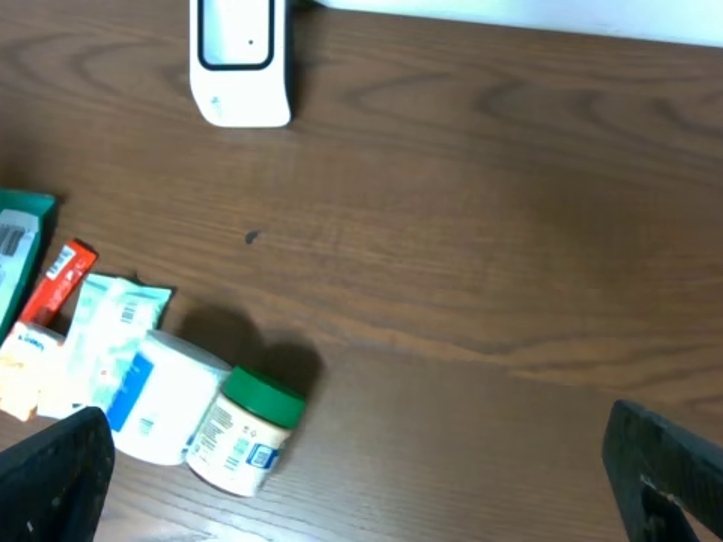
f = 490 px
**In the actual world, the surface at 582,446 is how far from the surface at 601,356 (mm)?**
It comes to 78 millimeters.

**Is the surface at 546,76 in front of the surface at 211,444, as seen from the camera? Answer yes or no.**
No

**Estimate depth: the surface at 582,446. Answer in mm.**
It's 409 millimeters away.

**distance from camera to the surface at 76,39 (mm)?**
Somewhere near 538 millimeters.

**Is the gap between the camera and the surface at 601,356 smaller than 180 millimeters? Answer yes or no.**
No

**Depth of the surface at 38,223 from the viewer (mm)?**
The camera is 466 millimeters from the surface at 38,223.

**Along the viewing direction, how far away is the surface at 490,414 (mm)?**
Close to 419 millimeters.

